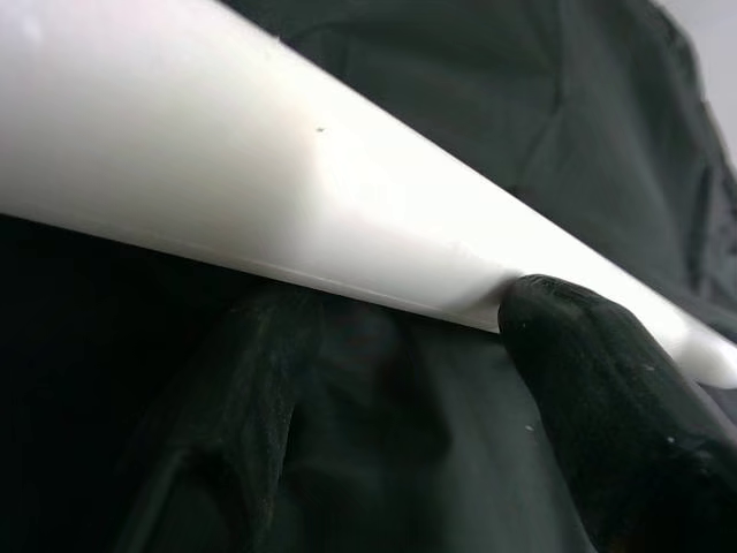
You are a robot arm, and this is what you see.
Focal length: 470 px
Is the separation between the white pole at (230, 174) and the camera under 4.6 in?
Yes.

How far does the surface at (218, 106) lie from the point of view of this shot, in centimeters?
5.7 cm.

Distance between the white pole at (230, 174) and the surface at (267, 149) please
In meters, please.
0.006 m.

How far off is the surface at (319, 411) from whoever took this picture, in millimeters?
96 mm.

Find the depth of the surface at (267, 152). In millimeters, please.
61 mm.

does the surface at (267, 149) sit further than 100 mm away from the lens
No.

